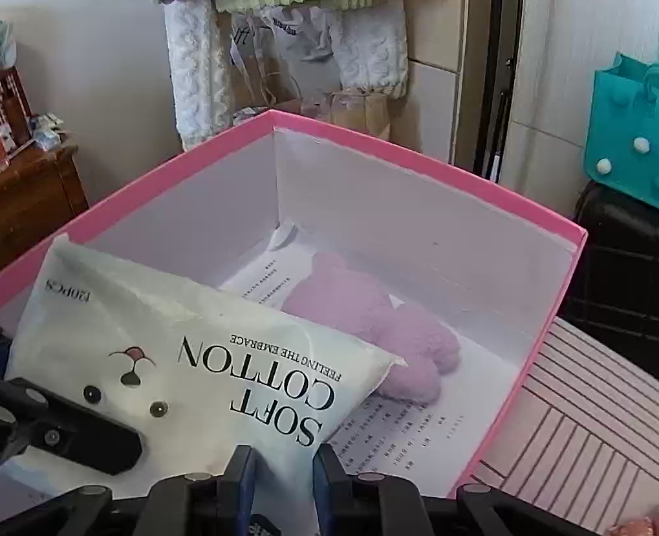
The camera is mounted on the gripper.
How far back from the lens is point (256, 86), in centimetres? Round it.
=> About 142 centimetres.
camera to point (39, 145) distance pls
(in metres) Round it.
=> About 0.91 metres.
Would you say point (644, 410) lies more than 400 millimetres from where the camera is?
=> No.
